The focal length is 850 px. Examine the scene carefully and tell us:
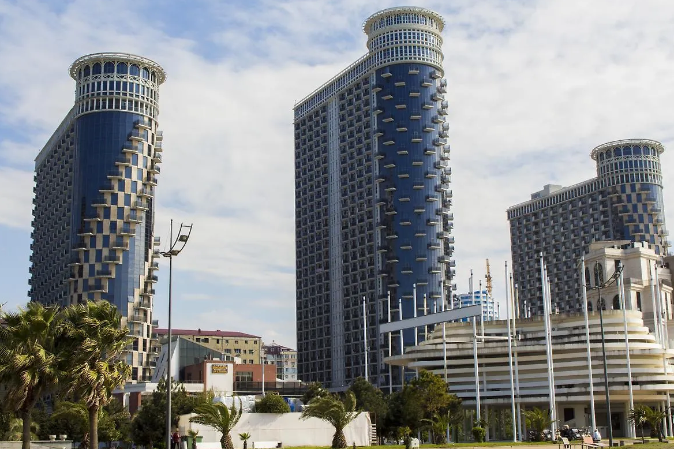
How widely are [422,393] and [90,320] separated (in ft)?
129

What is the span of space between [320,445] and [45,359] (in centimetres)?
3031

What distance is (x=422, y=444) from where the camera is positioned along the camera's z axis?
71.9m

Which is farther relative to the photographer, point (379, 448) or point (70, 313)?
point (379, 448)

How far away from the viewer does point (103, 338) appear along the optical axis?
4125 centimetres

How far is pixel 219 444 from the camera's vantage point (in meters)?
53.5

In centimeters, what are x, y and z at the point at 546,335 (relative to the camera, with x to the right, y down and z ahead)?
(1883, 992, 7623)

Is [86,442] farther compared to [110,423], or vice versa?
[110,423]

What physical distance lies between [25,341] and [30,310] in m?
1.49

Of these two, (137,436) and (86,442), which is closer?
(86,442)

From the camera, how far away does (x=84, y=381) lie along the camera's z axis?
3993cm

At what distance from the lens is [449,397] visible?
75.3m

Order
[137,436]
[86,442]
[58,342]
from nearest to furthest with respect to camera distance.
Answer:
[58,342]
[86,442]
[137,436]

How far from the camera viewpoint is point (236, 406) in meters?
68.5

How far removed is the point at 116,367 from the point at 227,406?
22.4m

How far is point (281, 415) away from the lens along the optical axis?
208ft

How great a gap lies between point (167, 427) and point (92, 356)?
6382 millimetres

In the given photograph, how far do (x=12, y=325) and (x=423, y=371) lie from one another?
44.2 meters

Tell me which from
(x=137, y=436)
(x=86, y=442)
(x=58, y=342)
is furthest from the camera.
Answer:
(x=137, y=436)

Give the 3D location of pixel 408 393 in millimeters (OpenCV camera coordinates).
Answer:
(6424, 15090, 75878)

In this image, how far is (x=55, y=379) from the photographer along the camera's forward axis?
3971 cm

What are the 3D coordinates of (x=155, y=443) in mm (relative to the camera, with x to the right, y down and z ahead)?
(-14301, 17257, 66819)

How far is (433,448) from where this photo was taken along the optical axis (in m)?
58.1
